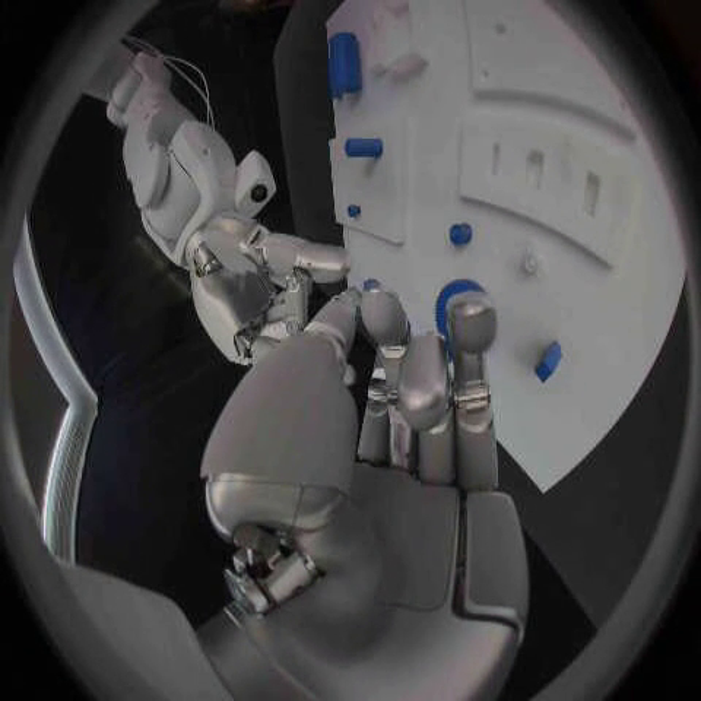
**How far are the spot at (508, 199) and the spot at (377, 270) from each other?
a. 26.6 cm
b. 37.4 cm
c. 18.9 cm
d. 52.7 cm**
c. 18.9 cm

**please estimate depth for the spot at (491, 184)
a. 9.8 cm
b. 5.5 cm**
a. 9.8 cm

**The spot at (427, 257): more than 10 cm from the lens or not?
a. Yes
b. No**
a. Yes

**What's the camera's distance to the spot at (508, 199)?
a. 9.1 cm
b. 4.7 cm**
a. 9.1 cm

**Quick one: depth of the spot at (300, 162)?
a. 38.3 cm
b. 22.5 cm
c. 13.2 cm**
a. 38.3 cm

